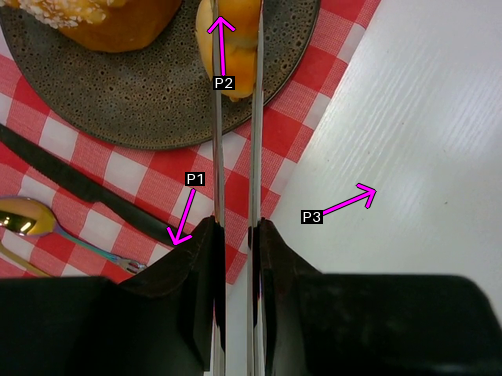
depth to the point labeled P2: 14.9 centimetres.
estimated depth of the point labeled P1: 25.7 centimetres.
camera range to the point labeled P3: 24.6 centimetres.
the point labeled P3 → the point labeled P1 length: 16.8 centimetres.
